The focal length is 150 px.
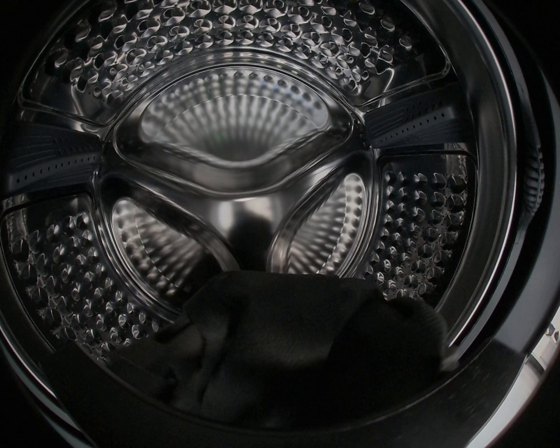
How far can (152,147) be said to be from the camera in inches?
5.95

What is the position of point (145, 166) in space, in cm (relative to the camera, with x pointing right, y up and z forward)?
(-17.4, 7.5, 15.0)

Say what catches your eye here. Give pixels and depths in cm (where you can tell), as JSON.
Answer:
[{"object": "steel drum", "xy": [234, 135], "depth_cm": 17.9}, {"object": "garment", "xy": [303, 344]}]

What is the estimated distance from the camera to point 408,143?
0.147m

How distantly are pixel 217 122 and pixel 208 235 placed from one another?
153 millimetres

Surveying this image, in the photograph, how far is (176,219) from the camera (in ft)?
0.563

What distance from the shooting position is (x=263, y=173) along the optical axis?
0.604 feet

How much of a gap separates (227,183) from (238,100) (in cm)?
13.1

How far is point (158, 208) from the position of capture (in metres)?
0.164

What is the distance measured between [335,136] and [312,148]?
0.185 feet

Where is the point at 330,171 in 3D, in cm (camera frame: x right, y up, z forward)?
(7.8, 8.0, 21.9)

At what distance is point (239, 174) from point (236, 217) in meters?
0.053

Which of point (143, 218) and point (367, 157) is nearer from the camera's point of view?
point (143, 218)

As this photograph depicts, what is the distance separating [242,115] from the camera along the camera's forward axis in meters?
0.183

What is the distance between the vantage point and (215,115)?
173 mm

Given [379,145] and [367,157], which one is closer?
[379,145]

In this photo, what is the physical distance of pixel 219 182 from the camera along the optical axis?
17.3cm

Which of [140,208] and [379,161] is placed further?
[379,161]
